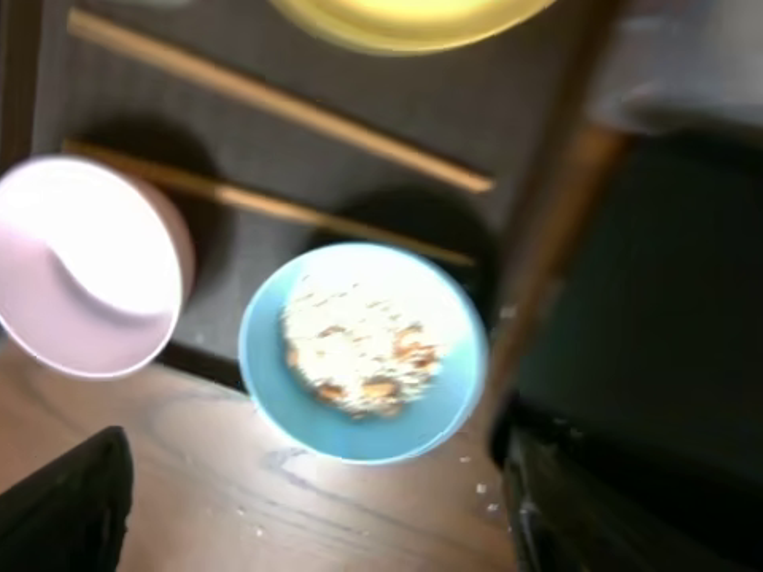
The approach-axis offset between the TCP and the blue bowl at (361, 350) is 0.18m.
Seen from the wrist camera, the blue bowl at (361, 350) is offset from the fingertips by 0.03m to the right.
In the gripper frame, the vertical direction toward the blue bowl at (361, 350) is down.
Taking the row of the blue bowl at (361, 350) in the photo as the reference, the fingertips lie below it.
